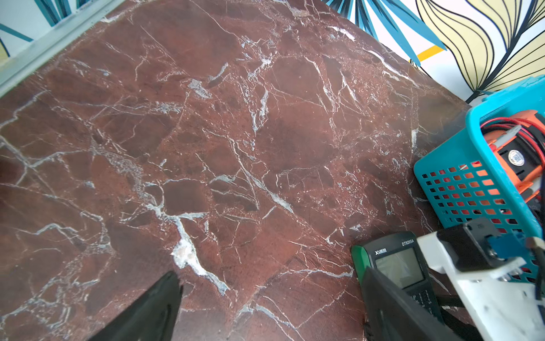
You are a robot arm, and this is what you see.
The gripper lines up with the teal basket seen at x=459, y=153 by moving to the right.
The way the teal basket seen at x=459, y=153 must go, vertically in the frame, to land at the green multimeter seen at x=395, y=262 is down.
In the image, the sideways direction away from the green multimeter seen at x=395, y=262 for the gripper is left.
